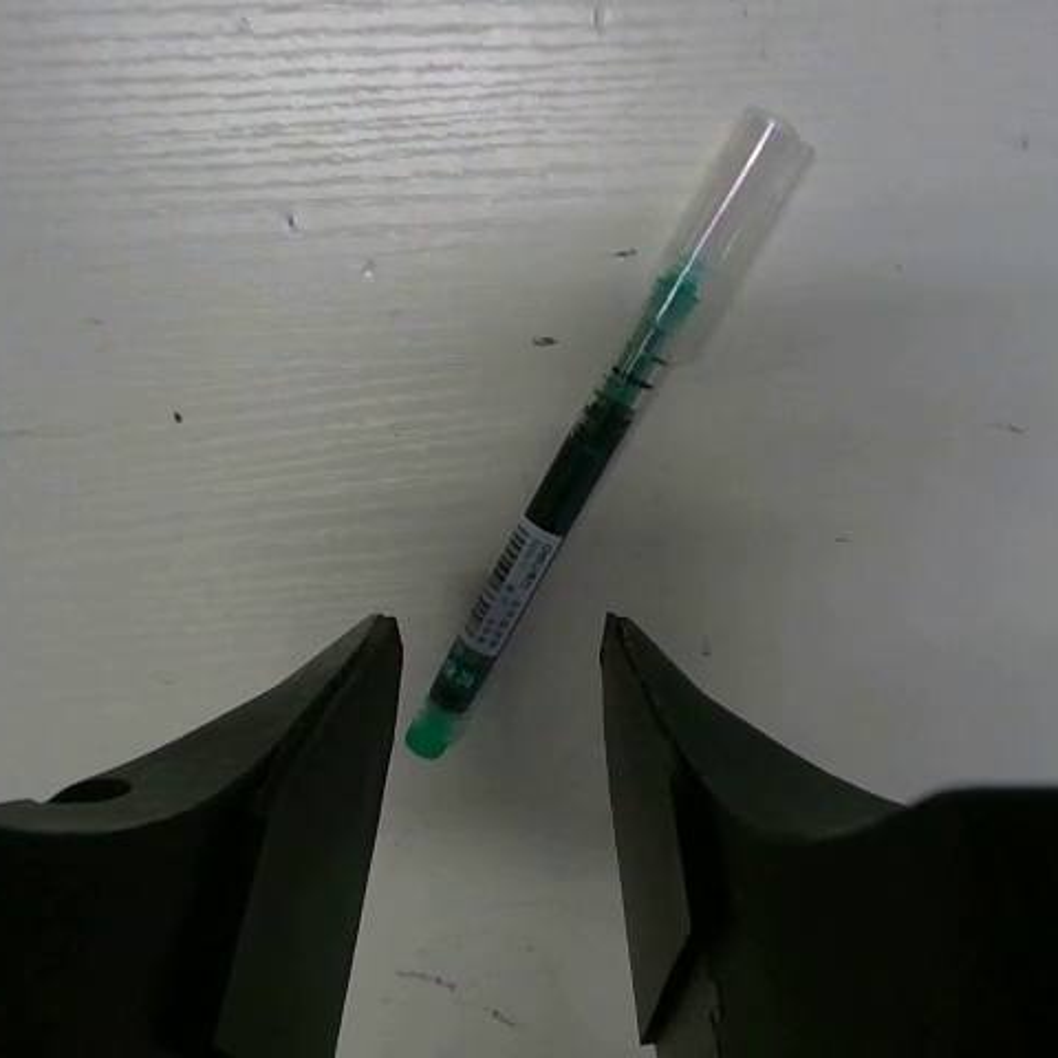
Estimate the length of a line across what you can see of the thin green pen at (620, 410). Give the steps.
Actual size ≈ 14.3 cm
Edges: (424, 756), (783, 123)
Size in the image = √((783 - 424)² + (756 - 123)²) = 728 px
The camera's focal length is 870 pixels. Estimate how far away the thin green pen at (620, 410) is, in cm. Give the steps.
Depth = focal length × actual size / size in the image = 870 × 14.3 / 728 = 17.1 cm
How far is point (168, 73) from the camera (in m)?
0.148
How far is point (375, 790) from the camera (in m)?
0.128
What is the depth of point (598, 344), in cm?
16.4
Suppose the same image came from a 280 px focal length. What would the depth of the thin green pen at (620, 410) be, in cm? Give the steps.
Depth = focal length × actual size / size in the image = 280 × 14.3 / 728 = 5.5 cm
